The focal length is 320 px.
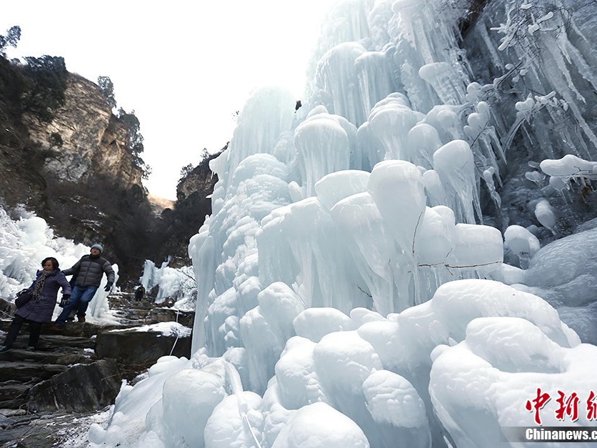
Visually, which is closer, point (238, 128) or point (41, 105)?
point (238, 128)

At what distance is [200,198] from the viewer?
952 inches

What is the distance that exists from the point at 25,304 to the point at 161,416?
12.6ft

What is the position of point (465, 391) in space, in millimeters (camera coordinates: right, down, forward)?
(601, 602, 1143)

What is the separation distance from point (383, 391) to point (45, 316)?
5261 millimetres

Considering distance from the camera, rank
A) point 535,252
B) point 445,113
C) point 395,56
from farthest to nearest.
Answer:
point 395,56
point 445,113
point 535,252

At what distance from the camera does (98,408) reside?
13.0ft

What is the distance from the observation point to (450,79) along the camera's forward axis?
479 centimetres

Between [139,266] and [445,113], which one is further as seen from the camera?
[139,266]

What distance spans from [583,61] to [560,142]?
3.22 ft

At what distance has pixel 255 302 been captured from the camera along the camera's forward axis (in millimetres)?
3294

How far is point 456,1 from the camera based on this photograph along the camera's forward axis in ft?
17.9

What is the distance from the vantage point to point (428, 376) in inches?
65.5

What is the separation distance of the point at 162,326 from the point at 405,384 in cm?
559

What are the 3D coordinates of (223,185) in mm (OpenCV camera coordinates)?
(-1313, -680, 5791)

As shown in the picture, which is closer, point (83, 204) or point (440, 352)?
point (440, 352)

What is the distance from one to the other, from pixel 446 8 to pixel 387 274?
540 centimetres

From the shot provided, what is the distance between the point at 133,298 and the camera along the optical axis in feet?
52.9

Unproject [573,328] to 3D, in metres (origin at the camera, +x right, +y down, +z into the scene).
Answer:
(1.70, 0.65, 1.95)

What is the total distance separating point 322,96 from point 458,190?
10.5 ft

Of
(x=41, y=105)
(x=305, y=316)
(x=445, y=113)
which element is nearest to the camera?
(x=305, y=316)

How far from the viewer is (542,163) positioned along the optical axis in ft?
10.4

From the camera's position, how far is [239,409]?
1.97 metres
